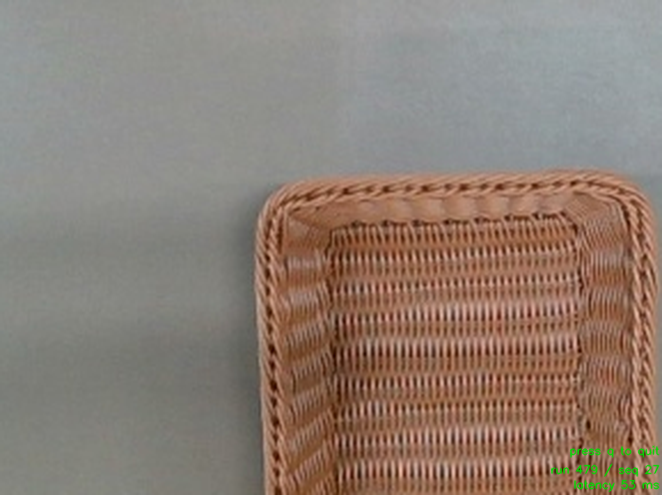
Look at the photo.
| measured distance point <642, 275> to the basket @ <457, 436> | 17.6 cm |
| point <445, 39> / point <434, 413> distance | 25.4 cm |
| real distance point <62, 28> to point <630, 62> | 38.1 cm |
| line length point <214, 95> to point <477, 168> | 18.3 cm |
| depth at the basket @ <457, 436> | 61.2 cm |
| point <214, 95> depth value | 60.9 cm |
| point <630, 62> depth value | 56.6 cm |
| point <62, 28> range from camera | 61.7 cm |
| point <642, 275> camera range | 52.2 cm |
